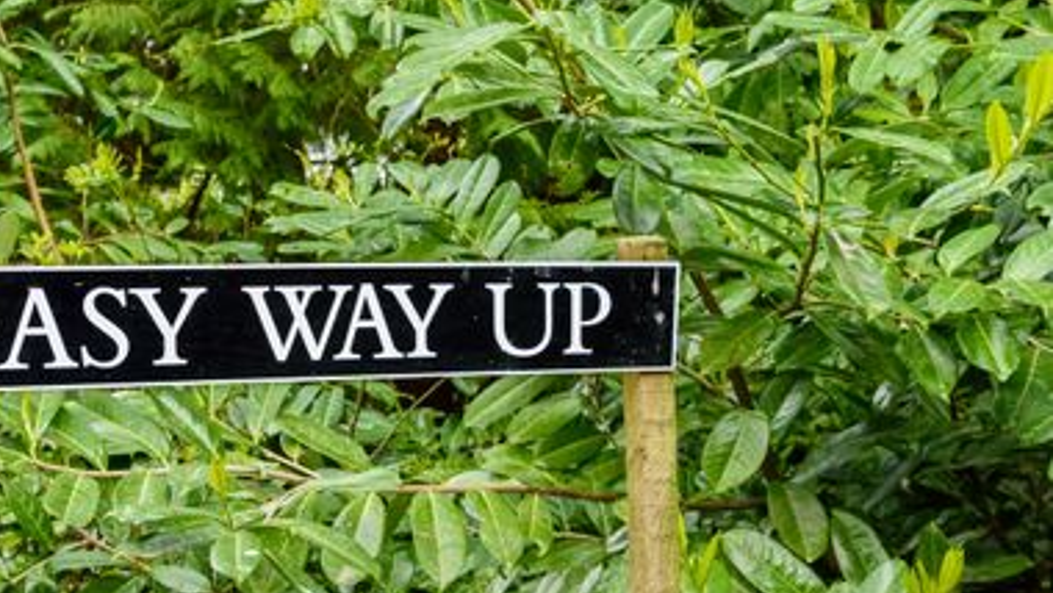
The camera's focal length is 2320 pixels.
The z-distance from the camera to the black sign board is 2.16 m.
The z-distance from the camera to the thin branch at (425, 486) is 2.33 m.
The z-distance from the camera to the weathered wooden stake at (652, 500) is 2.27 m.
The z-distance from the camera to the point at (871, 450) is 2.57 m.
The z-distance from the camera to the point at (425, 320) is 2.22 m.
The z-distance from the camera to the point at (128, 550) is 2.45 m.
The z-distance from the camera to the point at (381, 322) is 2.20 m.
